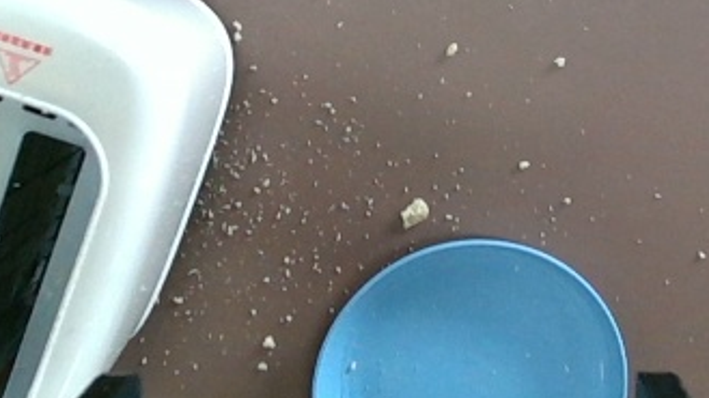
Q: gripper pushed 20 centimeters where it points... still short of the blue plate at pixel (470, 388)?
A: Yep.
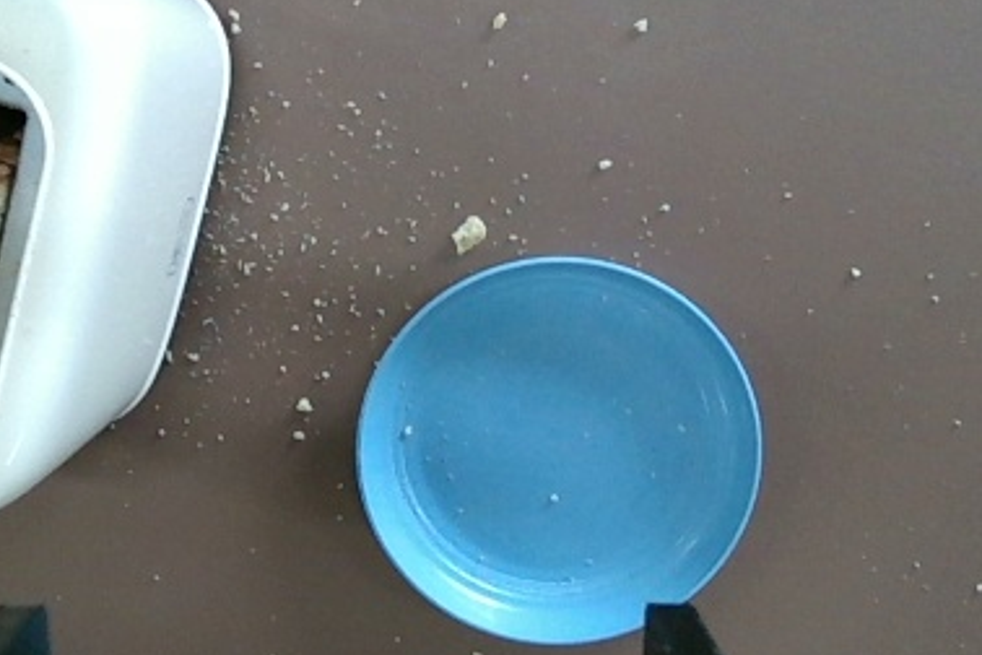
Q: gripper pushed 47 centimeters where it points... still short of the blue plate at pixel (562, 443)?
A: Nope.
